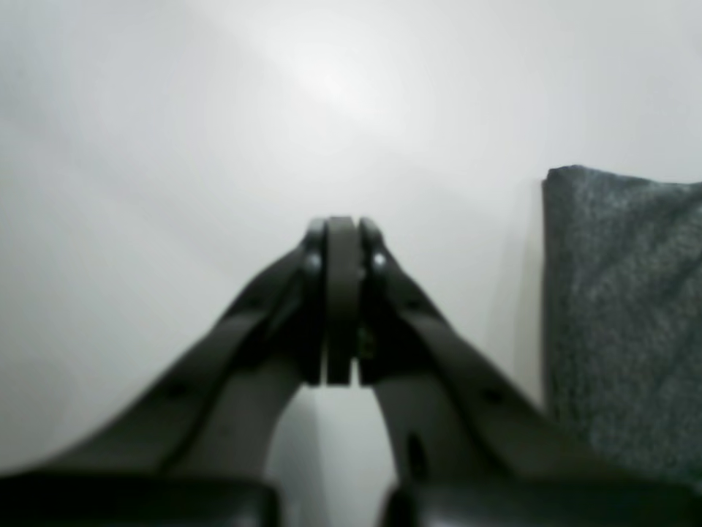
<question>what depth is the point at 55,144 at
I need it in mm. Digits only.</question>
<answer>192</answer>
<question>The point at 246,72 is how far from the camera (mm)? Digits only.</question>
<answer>208</answer>
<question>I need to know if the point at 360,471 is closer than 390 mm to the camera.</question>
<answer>Yes</answer>
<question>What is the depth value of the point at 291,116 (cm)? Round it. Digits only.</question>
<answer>21</answer>
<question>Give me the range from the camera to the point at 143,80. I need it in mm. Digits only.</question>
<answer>200</answer>
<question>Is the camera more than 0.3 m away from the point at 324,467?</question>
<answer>No</answer>
